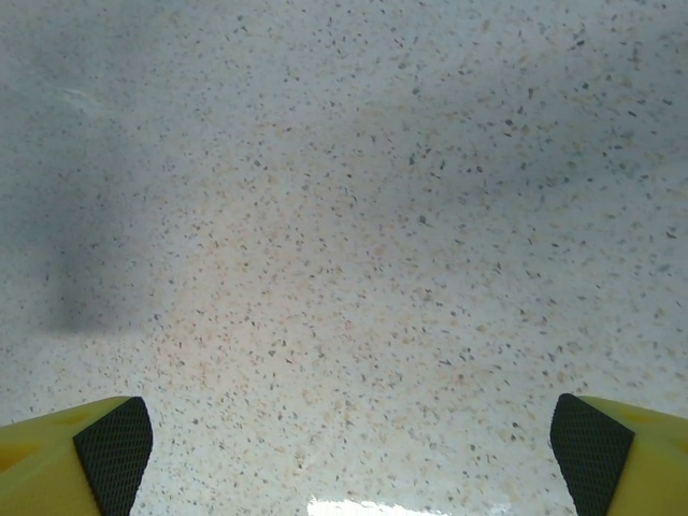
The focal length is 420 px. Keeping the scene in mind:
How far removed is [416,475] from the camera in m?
0.193

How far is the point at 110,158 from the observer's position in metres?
0.324

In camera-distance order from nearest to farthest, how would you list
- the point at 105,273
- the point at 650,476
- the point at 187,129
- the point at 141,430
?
the point at 650,476
the point at 141,430
the point at 187,129
the point at 105,273

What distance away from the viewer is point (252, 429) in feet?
0.776

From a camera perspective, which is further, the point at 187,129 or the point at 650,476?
the point at 187,129

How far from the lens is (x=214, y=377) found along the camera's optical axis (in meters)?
0.253

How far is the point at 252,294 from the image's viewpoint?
247 mm

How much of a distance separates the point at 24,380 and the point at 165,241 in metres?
0.188

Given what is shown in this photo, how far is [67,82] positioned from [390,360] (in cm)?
37.1

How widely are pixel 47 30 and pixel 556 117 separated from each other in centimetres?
44.9

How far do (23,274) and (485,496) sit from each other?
395mm

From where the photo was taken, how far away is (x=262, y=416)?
23.4cm

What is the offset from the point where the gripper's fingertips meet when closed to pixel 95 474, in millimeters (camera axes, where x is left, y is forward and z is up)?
(46, -18, -4)

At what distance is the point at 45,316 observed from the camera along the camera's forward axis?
33.9cm

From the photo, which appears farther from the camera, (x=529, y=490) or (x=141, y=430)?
(x=529, y=490)

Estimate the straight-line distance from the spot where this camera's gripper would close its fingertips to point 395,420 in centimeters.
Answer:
11.8

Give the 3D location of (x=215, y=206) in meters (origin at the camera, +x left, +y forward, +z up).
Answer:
(0.083, 0.268, 0.035)

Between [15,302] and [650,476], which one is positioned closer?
[650,476]

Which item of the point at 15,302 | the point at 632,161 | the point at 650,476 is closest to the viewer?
the point at 650,476

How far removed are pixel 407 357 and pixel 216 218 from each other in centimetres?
14.9

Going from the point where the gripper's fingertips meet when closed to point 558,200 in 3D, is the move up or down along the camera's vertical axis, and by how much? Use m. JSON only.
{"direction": "up", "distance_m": 0.061}

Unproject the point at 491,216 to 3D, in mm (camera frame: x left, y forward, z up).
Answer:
(-67, 191, 21)

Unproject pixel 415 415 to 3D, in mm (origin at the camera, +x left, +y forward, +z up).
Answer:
(-33, 197, -72)

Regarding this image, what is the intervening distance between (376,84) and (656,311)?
16.7 centimetres

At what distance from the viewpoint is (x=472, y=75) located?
20.3cm

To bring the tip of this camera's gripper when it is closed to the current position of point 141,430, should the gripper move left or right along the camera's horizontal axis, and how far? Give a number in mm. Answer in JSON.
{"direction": "left", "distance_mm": 45}

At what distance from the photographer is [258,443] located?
9.20 inches
